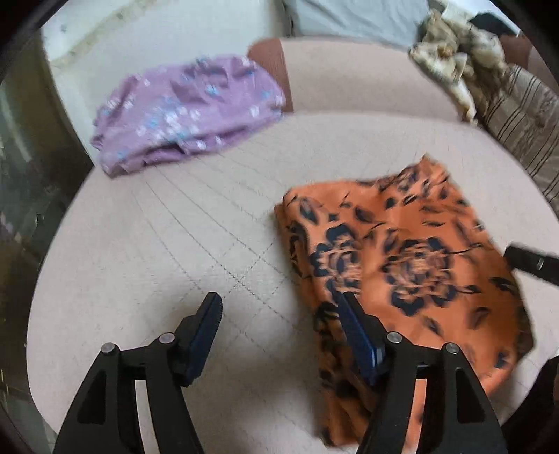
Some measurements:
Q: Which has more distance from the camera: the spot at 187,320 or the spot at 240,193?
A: spot at 240,193
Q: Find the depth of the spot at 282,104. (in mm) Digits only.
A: 459
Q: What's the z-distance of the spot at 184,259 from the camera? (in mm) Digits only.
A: 218
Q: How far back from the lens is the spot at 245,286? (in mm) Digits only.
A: 192
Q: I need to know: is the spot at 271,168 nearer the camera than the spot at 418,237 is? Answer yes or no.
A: no
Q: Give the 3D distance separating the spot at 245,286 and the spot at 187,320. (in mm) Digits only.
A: 108
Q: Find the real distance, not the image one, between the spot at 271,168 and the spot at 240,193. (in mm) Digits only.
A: 70
